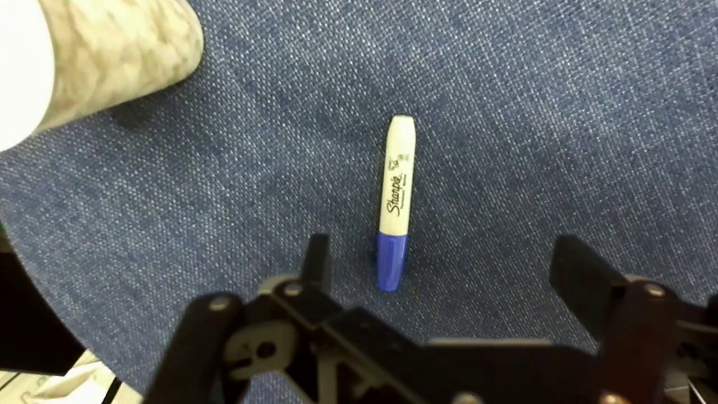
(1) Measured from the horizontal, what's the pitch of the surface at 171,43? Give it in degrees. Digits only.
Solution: 86
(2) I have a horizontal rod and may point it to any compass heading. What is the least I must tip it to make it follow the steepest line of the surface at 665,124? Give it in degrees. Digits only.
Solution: 0
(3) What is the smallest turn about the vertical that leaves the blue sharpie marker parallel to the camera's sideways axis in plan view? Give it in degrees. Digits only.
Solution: 88
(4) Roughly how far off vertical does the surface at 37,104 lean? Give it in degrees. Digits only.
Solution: 83
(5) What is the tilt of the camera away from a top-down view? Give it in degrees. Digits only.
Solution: 22
